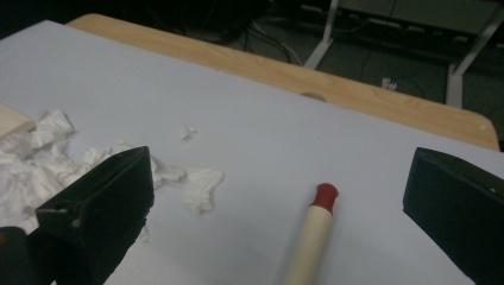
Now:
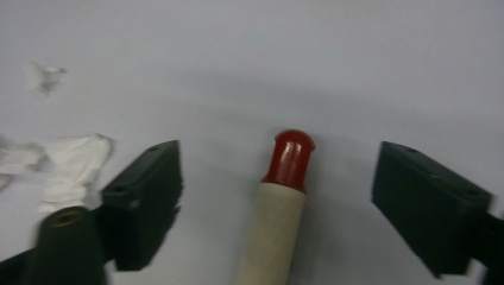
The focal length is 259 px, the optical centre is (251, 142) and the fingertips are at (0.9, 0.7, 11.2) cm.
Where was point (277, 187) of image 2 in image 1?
[318, 207]
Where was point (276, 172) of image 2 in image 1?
[318, 201]
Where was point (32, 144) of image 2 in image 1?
[177, 166]
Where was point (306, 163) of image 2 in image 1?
[333, 202]
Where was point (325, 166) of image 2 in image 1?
[341, 211]
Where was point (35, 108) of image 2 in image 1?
[180, 148]
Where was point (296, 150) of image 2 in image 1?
[329, 193]
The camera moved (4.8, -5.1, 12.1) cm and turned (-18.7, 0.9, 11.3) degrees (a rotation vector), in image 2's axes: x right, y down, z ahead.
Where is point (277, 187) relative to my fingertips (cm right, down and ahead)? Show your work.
Match in image 1: (318, 207)
Lens distortion: small
With the camera's turn undone = (318, 207) rotated by (18.7, -0.9, -11.3) degrees = (315, 108)
Shift in y = 108 - 187 = -79 px
Pixels from centre = 108 - 142 = -34 px
Depth = (focal length * move down - pixels from centre * move ahead) / shift = (259 * (-5.1) - (-34) * 12.1) / (-79) = (-1320.9 - (-411.4)) / (-79) = -909.5 / (-79) = 11.5 cm
Right of the camera = (x - centre x) * depth / focal length = (277 - 251) * 11.5 / 259 = 1.2 cm
Down from the camera = (y - centre y) * depth / focal length = (187 - 142) * 11.5 / 259 = 2.0 cm
Offset = (right, down, depth) - fingertips = (1.2, 2.0, 11.5) - (0.9, 0.7, 11.2) = (0.3, 1.3, 0.3) cm
Between the fingers? maybe
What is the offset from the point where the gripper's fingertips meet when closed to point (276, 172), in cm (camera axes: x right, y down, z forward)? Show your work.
Match in image 1: (318, 201)
Lens distortion: small
With the camera's turn undone = (318, 201) rotated by (18.7, -0.9, -11.3) degrees = (315, 102)
Shift in y = 102 - 172 = -70 px
Pixels from centre = 102 - 142 = -40 px
Depth = (focal length * move down - pixels from centre * move ahead) / shift = (259 * (-5.1) - (-40) * 12.1) / (-70) = (-1320.9 - (-484)) / (-70) = -836.9 / (-70) = 12.0 cm
Right of the camera = (x - centre x) * depth / focal length = (276 - 251) * 12.0 / 259 = 1.2 cm
Down from the camera = (y - centre y) * depth / focal length = (172 - 142) * 12.0 / 259 = 1.4 cm
Offset = (right, down, depth) - fingertips = (1.2, 1.4, 12.0) - (0.9, 0.7, 11.2) = (0.3, 0.7, 0.8) cm
Between the fingers? yes
